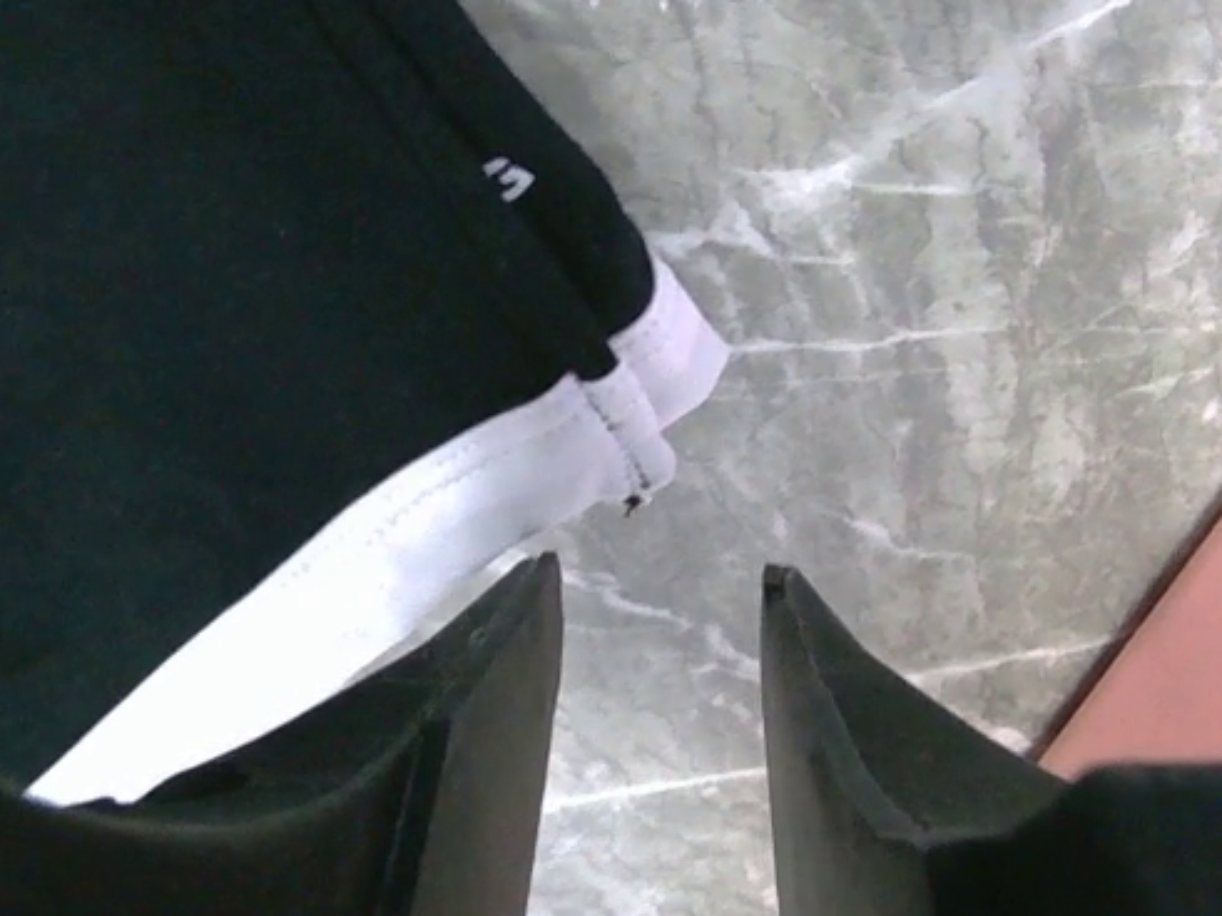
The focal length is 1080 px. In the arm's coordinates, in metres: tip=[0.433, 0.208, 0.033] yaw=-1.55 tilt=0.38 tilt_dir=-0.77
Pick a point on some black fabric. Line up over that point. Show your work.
Black fabric: at (85, 275)
Spot straight below the gripper: (623, 492)
Error right in the picture ≈ -0.060 m
Error up in the picture ≈ 0.048 m
Picture right, in the arm's axes = (cos(yaw), sin(yaw)) = (cos(-1.55), sin(-1.55)) = (0.021, -1.000)
Picture up, in the arm's axes = (-sin(yaw), cos(yaw)) = (1.000, 0.021)
Move = error right · picture right + error up · picture up = -0.060 · (0.021, -1.000) + 0.048 · (1.000, 0.021) = (0.047, 0.061) m
Target = tip + move = (0.433, 0.208) + (0.047, 0.061) = (0.480, 0.269) m
Distance to move = √(0.047² + 0.061²) = 0.077 m
Lined up already (within 0.02 m)? 0.077 ≥ 0.02, so no
